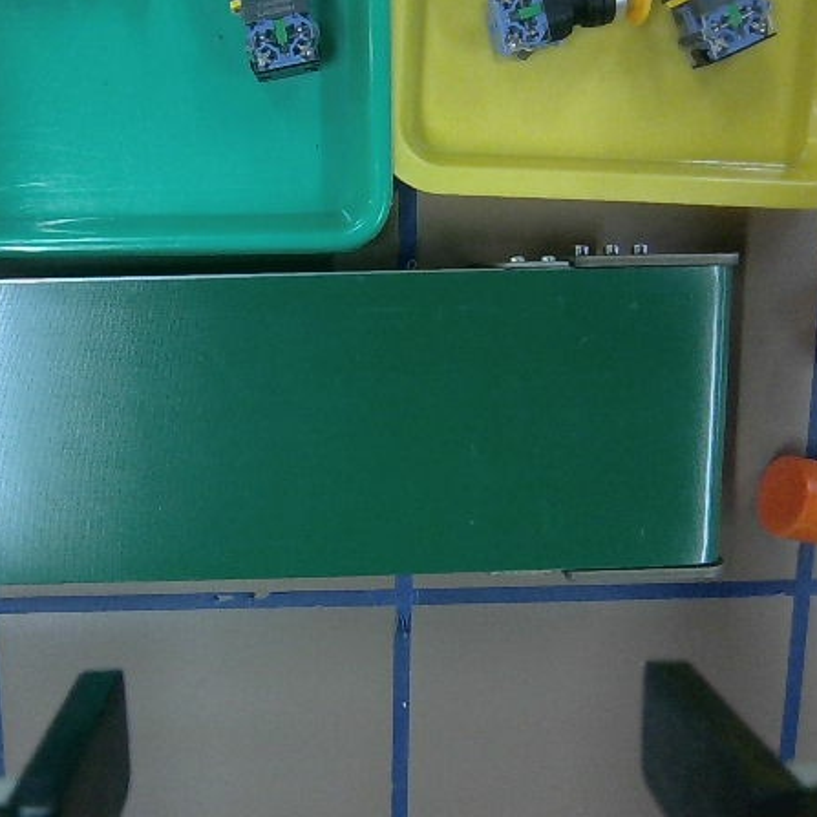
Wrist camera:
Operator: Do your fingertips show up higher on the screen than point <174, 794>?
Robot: Yes.
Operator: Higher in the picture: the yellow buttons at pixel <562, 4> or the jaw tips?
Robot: The yellow buttons at pixel <562, 4>.
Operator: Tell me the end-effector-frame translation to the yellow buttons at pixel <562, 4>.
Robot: Right: 10.8cm; up: 21.2cm; forward: 28.5cm.
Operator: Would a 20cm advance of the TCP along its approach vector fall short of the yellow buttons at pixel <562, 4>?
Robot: Yes.
